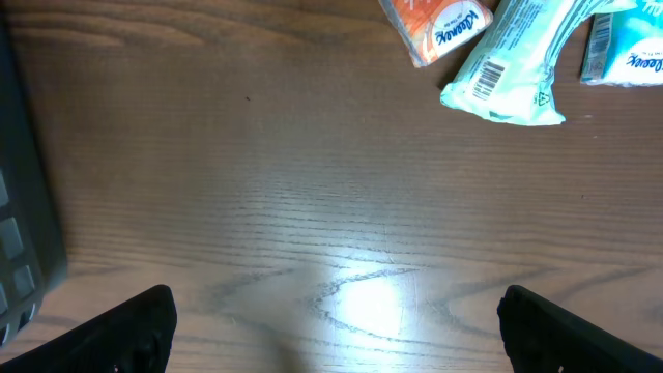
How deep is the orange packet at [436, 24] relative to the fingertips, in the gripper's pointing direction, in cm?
16.1 centimetres
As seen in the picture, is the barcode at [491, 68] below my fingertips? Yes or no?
no
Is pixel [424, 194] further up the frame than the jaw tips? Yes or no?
yes
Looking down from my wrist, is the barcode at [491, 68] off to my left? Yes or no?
no
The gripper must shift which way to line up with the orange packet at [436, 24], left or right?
right
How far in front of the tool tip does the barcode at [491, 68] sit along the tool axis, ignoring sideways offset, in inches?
6.2 inches
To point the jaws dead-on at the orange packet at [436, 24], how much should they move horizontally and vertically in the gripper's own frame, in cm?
6.4 centimetres right / 7.2 centimetres up
